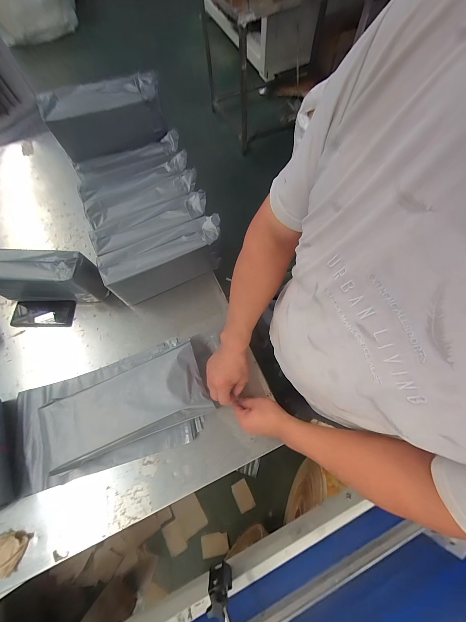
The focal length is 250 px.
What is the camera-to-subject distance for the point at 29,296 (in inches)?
27.69

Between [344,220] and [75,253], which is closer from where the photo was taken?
[344,220]

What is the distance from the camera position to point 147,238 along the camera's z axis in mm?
638

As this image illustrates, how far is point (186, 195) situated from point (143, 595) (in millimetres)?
1684

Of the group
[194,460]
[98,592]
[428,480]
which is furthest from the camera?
[98,592]

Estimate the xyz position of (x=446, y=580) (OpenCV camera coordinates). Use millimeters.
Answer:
(591, 743, 677)

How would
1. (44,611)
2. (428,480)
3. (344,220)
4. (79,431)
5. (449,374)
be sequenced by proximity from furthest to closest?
(44,611) > (79,431) > (428,480) > (344,220) > (449,374)

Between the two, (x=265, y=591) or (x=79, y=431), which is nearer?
(x=79, y=431)

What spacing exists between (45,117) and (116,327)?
584mm

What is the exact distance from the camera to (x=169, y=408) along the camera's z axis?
525mm

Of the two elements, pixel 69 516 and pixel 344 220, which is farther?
pixel 69 516

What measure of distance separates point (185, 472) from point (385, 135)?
26.41 inches

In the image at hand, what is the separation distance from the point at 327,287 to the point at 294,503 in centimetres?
121.4

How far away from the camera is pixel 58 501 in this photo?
1.833ft

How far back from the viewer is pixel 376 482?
1.158ft

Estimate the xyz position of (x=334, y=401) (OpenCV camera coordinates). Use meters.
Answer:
(0.141, 0.125, 0.339)

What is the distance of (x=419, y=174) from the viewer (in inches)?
6.73

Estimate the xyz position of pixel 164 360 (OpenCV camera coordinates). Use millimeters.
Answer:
(-157, 112, 559)

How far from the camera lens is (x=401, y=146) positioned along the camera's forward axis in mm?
181

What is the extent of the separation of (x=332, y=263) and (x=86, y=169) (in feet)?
2.699

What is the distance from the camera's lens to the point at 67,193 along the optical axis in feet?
2.904

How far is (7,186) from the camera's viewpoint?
974mm

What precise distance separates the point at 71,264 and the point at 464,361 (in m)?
0.716
